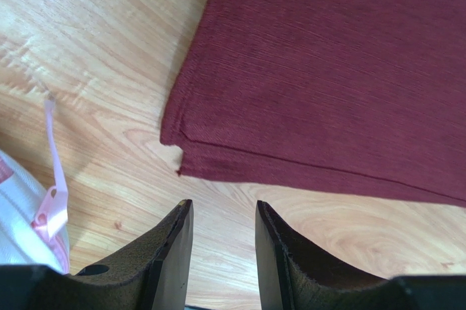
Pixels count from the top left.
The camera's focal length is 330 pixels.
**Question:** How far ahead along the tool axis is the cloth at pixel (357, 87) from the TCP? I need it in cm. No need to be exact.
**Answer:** 7 cm

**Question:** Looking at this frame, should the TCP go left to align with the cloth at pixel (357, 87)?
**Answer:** no

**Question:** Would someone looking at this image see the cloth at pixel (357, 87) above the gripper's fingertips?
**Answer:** yes

